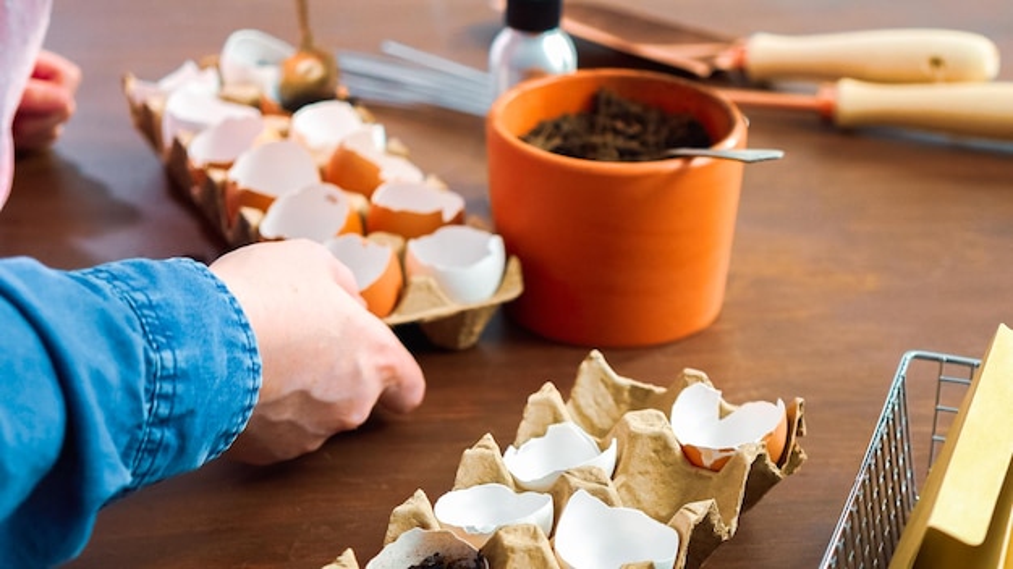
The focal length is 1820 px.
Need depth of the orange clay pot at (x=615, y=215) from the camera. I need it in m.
about 0.752 metres
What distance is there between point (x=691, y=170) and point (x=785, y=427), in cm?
about 13.2 centimetres
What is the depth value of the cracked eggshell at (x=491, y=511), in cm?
about 64.6 centimetres
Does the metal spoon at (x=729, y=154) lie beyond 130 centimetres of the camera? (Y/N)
N
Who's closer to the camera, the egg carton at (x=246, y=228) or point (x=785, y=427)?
point (x=785, y=427)
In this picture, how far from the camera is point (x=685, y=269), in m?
about 0.768 metres
